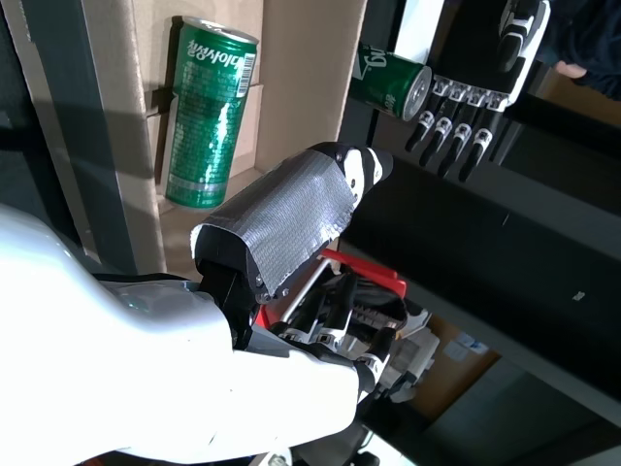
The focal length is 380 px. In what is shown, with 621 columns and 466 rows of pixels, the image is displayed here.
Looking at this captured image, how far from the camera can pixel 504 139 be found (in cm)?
212.7

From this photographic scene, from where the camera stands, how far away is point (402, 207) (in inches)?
114.73

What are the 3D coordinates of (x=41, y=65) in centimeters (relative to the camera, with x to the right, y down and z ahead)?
(-13.1, -8.2, 18.2)

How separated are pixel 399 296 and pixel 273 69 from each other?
3.991 feet

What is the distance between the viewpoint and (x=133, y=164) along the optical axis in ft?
0.596

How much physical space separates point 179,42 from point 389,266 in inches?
123.74

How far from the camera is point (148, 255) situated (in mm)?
223

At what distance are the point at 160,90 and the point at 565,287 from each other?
280.5cm

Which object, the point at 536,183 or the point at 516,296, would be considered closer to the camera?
the point at 536,183

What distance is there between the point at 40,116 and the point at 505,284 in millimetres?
2961

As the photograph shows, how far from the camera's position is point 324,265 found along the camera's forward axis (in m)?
1.384

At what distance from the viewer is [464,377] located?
387.7 cm

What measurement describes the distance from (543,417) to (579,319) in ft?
4.858

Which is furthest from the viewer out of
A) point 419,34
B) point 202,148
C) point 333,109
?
point 419,34

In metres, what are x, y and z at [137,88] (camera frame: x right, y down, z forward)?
(-0.072, -0.061, 0.156)

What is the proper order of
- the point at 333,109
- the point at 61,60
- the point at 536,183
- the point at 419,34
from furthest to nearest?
the point at 536,183
the point at 419,34
the point at 333,109
the point at 61,60

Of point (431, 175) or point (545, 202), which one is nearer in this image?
point (545, 202)

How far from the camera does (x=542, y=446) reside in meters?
3.580

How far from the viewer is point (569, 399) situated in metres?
3.158

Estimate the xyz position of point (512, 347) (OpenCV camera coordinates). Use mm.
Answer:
(1519, 844, 2869)

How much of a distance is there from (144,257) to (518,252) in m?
2.722

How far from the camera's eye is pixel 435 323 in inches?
159.07

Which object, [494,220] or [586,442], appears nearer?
[494,220]
